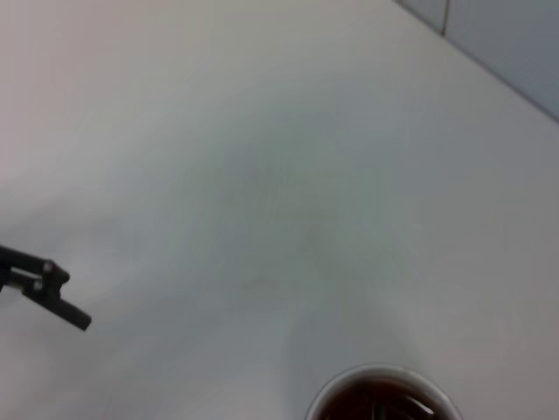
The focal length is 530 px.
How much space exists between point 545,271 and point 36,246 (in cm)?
38.6

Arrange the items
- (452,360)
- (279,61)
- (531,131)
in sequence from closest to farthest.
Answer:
(452,360)
(531,131)
(279,61)

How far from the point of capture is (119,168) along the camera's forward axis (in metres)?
0.459

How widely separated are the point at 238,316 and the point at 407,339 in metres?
0.118

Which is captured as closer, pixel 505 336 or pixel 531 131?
pixel 505 336

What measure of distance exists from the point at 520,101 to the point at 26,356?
42.8 centimetres

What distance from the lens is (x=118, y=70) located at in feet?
1.693

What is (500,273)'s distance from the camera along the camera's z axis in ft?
1.209

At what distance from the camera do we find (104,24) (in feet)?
1.805

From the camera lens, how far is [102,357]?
1.248 feet

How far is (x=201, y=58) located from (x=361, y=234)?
0.241m

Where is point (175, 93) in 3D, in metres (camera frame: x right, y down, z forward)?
(-0.102, -0.109, 0.492)

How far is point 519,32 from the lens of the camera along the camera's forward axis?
0.409 m

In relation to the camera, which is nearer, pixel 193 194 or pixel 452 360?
pixel 452 360

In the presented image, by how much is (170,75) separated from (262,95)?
9.5 cm

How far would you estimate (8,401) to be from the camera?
1.231 ft

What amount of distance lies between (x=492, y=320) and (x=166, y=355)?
8.82 inches

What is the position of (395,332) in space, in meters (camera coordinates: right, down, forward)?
(0.074, 0.082, 0.359)

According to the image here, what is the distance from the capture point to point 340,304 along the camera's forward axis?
0.374 m

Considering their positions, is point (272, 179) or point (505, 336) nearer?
point (505, 336)

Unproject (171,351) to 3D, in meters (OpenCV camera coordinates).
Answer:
(-0.080, 0.099, 0.375)

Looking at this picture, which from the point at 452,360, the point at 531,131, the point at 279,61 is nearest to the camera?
the point at 452,360

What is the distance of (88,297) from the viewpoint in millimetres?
404
